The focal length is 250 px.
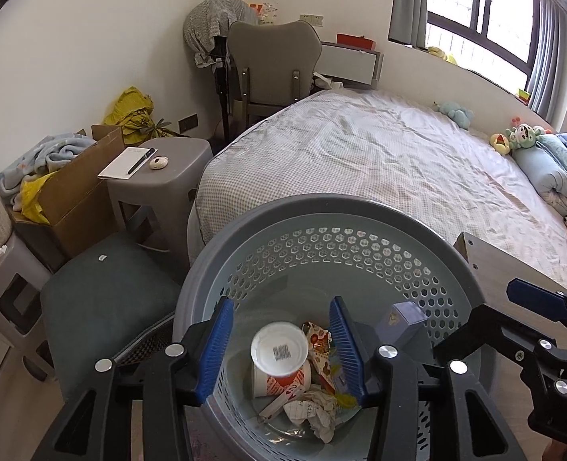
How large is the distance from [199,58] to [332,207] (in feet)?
4.372

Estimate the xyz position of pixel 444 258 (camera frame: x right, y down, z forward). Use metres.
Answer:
(0.164, 0.026, 0.211)

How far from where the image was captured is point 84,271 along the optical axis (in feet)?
1.585

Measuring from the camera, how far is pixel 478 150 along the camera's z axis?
2.811 ft

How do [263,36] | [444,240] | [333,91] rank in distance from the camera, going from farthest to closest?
[333,91], [263,36], [444,240]

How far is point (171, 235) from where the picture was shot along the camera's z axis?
65.6cm

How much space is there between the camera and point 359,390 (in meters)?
0.061

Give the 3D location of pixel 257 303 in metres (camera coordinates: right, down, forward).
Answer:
(-0.030, 0.084, 0.277)

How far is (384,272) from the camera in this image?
0.902 feet

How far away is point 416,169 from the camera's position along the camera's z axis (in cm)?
57.5

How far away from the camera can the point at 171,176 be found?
0.576 meters

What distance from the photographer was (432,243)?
0.221 meters

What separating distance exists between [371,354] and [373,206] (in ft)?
0.628

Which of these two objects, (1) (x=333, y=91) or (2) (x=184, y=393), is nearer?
(2) (x=184, y=393)

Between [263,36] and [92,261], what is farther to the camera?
[263,36]

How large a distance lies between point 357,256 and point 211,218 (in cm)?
31.3

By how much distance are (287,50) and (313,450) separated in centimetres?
133.2

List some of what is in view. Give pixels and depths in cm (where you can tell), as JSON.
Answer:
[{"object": "white cup", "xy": [279, 348]}, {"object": "dark cushioned seat", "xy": [100, 306], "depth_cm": 42.5}, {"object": "grey perforated trash basket", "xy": [319, 209], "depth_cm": 24.3}, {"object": "cardboard box", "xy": [76, 190], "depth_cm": 56.8}, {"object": "bed", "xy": [380, 162], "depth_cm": 56.9}, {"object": "lilac box", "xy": [399, 322], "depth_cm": 22.1}]
